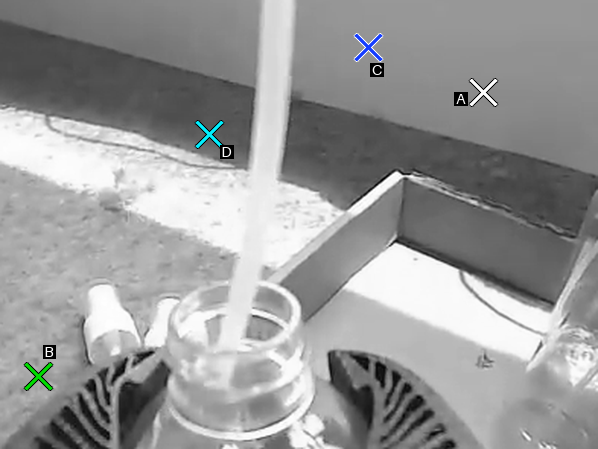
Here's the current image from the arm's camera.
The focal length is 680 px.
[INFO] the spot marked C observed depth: 0.47 m
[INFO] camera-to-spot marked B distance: 0.30 m
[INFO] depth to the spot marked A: 0.45 m
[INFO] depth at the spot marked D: 0.47 m
